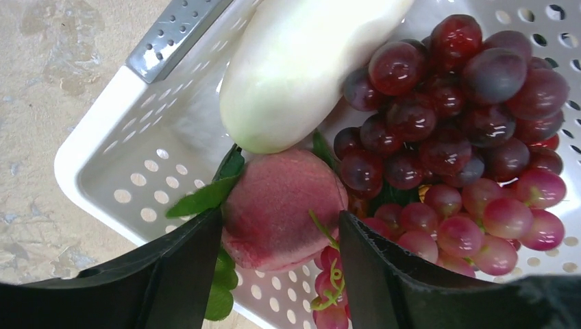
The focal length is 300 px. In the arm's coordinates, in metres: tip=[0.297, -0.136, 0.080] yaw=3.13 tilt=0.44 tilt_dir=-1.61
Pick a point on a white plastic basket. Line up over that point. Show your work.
White plastic basket: pixel (146, 147)
Spot straight below the gripper: (279, 214)
Offset right in the picture ≈ -0.080 m
Offset up in the picture ≈ 0.023 m
Picture right, in the arm's axes = (cos(yaw), sin(yaw)) = (cos(3.13), sin(3.13)) = (-1.000, 0.012)
Picture up, in the arm's axes = (-sin(yaw), cos(yaw)) = (-0.012, -1.000)
Move = offset right × picture right + offset up × picture up = -0.080 × (-1.000, 0.012) + 0.023 × (-0.012, -1.000) = (0.080, -0.024) m
Goal = tip + move = (0.297, -0.136) + (0.080, -0.024) = (0.377, -0.160) m
Length of the move = √(0.080² + (-0.024)²) = 0.084 m
Lined up before the move (within 0.02 m)? 0.084 ≥ 0.02, so no
